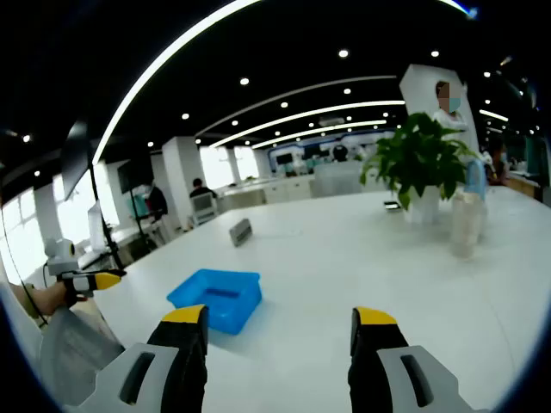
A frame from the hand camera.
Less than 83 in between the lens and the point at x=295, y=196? no
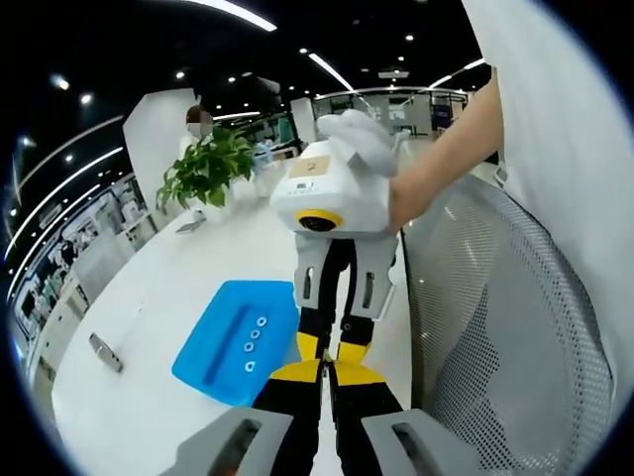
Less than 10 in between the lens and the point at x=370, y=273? yes
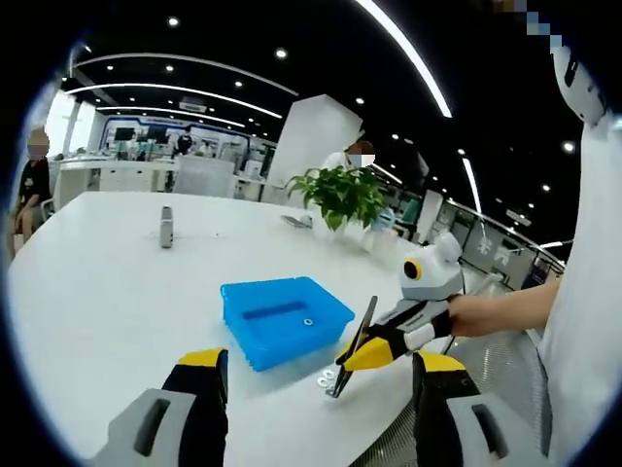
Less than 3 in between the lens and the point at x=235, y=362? no
